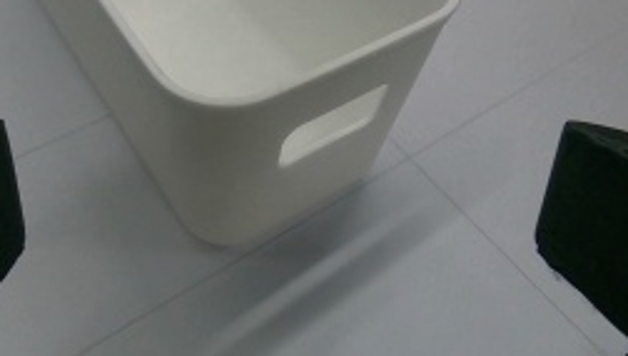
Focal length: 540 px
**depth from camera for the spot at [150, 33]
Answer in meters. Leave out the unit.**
0.269

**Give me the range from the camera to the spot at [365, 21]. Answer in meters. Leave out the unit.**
0.208

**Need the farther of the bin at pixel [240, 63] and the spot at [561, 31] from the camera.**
spot at [561, 31]

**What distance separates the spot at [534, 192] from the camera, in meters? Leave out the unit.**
0.245

